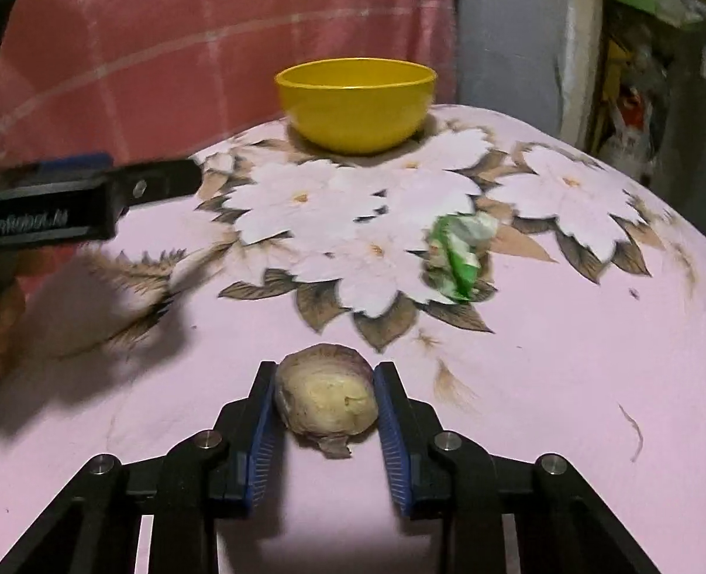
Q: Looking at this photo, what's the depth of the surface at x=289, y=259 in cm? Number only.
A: 18.1
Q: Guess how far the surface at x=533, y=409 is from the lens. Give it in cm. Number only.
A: 11.8
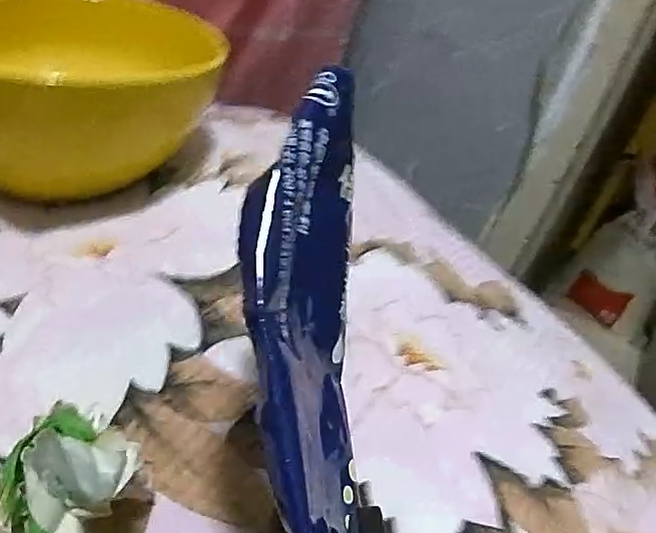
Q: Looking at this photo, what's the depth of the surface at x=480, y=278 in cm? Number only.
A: 24.9
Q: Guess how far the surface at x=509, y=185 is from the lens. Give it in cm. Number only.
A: 61.1
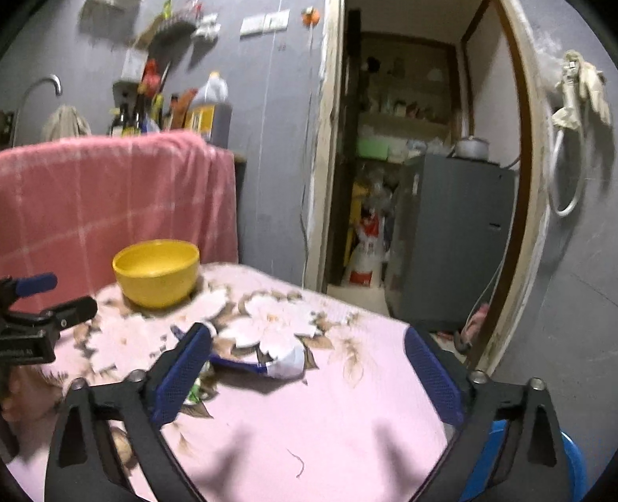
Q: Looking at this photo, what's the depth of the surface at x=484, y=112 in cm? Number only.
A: 108.3
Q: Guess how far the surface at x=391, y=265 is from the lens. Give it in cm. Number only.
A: 139.6
